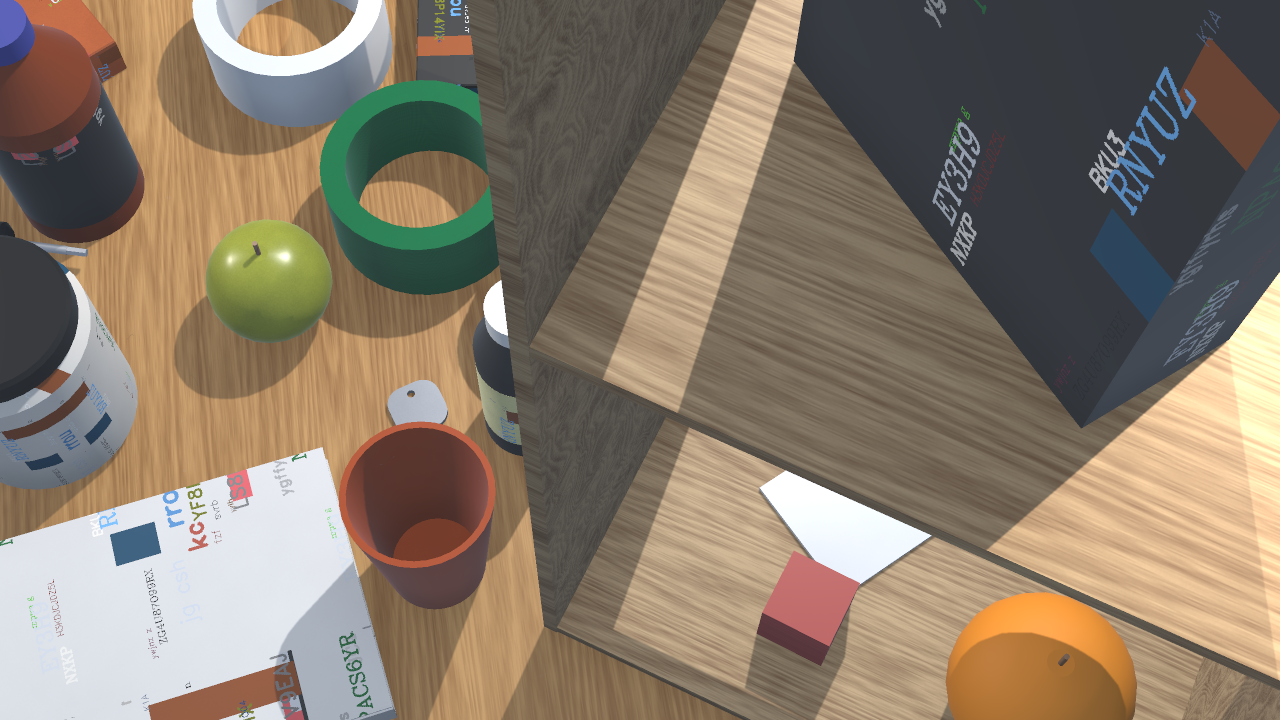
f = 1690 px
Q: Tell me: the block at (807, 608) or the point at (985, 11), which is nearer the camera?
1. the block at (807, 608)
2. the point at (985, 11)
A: 2.
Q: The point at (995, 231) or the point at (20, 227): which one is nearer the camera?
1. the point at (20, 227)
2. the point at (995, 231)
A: 2.
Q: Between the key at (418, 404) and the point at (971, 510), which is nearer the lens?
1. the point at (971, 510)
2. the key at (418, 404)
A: 1.
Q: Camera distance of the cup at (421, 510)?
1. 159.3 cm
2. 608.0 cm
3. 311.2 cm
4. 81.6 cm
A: 4.
